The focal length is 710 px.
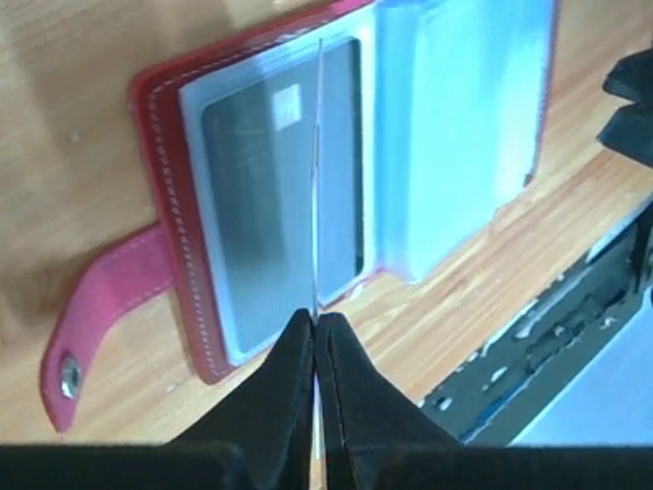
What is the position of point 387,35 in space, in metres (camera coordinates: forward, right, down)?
(0.195, 0.017, -0.058)

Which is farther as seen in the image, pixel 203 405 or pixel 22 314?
pixel 203 405

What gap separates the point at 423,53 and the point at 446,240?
0.08 m

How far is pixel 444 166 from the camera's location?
235 mm

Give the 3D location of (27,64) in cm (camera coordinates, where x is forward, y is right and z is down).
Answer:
(14.0, -6.0, -3.6)

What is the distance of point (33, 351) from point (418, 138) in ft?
0.41

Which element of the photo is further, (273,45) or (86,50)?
(273,45)

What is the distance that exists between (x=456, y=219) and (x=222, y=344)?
9.6 cm

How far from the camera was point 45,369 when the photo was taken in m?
0.15

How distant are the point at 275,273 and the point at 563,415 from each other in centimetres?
36.1

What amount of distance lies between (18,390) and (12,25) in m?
0.09

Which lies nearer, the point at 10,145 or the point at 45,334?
the point at 10,145

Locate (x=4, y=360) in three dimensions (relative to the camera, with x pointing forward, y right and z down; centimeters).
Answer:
(17.1, -7.8, 2.8)

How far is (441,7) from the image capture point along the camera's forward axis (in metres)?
0.20

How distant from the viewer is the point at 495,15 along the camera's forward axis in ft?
0.71

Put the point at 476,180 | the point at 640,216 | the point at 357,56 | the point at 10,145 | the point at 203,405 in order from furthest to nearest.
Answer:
1. the point at 640,216
2. the point at 476,180
3. the point at 203,405
4. the point at 357,56
5. the point at 10,145

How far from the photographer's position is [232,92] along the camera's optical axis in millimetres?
168

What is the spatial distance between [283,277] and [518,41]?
10.9 centimetres

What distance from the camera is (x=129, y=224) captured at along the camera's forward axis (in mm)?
176

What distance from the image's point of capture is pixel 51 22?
5.49 inches

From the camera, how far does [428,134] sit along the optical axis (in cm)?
22.0

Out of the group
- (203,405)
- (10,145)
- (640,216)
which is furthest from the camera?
(640,216)

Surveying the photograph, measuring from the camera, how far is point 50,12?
13.8 cm
